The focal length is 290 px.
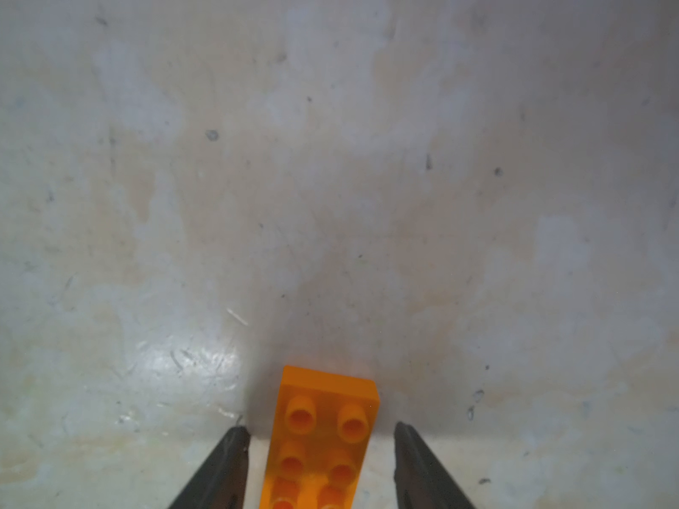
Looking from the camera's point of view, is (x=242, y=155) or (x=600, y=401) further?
(x=600, y=401)

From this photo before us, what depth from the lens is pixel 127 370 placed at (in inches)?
3.48

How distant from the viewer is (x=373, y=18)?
0.076 metres

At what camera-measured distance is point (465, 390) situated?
100mm

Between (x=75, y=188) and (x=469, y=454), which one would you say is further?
(x=469, y=454)

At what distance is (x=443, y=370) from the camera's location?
97 millimetres

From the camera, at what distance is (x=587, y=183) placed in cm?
8.9

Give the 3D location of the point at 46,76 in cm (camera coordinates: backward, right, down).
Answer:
(-7.2, -7.6, -4.3)

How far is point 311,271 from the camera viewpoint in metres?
0.087

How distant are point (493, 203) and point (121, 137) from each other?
0.350ft

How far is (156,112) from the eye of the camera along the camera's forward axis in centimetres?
7.6

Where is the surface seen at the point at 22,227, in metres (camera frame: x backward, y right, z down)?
(-0.078, -0.092, -0.007)

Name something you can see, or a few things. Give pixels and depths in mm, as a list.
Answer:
- flat orange brick [329, 397]: 86 mm
- worktop [318, 176]: 82 mm

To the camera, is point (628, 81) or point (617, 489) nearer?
point (628, 81)

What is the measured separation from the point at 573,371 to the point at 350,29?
0.123m

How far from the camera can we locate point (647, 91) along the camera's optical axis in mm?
86

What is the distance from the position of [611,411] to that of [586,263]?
0.182ft

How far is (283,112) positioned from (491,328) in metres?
0.089
